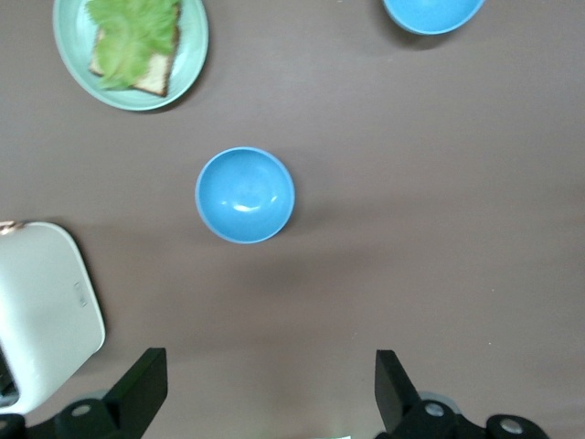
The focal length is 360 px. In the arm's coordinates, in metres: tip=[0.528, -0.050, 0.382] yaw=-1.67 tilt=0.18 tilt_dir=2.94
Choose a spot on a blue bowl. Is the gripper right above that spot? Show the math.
Blue bowl: pixel (244, 189)
Spot straight below the gripper: (291, 204)
Error right in the picture ≈ -0.071 m
Error up in the picture ≈ 0.015 m
Picture right, in the arm's axes = (cos(yaw), sin(yaw)) = (cos(-1.67), sin(-1.67)) = (-0.099, -0.995)
Picture up, in the arm's axes = (-sin(yaw), cos(yaw)) = (0.995, -0.099)
Move = error right · picture right + error up · picture up = -0.071 · (-0.099, -0.995) + 0.015 · (0.995, -0.099) = (0.022, 0.069) m
Goal = tip + move = (0.528, -0.050) + (0.022, 0.069) = (0.550, 0.019) m
Distance to move = √(0.022² + 0.069²) = 0.072 m
Lined up (within 0.02 m)? 0.072 ≥ 0.02, so no
